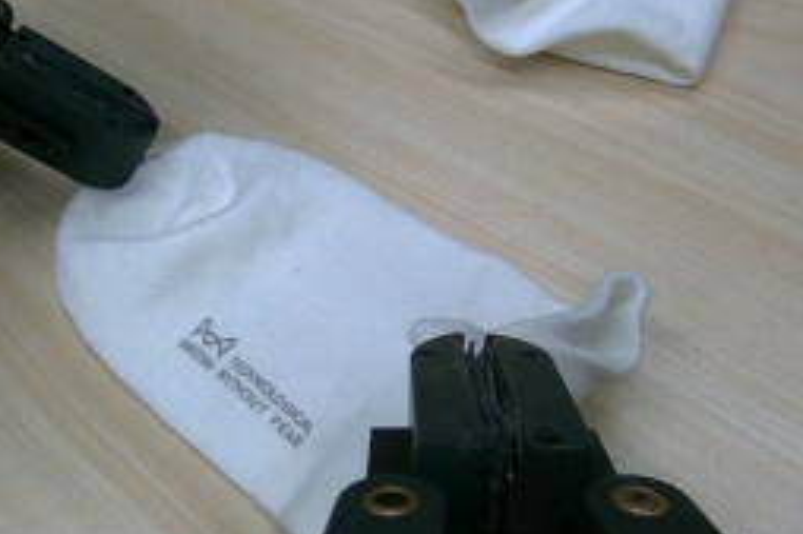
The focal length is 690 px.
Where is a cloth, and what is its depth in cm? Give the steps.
Location: (624, 20)
Edges: (472, 26), (719, 26)
Size in the image = 719 − 472 = 247 px
Physical size ≈ 7.0 cm
Depth = focal length × physical size / size in the image = 690 × 7.0 / 247 = 19.6 cm
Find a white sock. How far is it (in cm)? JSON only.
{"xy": [257, 285], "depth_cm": 18.0}
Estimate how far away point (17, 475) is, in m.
0.162
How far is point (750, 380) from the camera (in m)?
0.152
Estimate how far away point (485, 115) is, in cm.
19.9
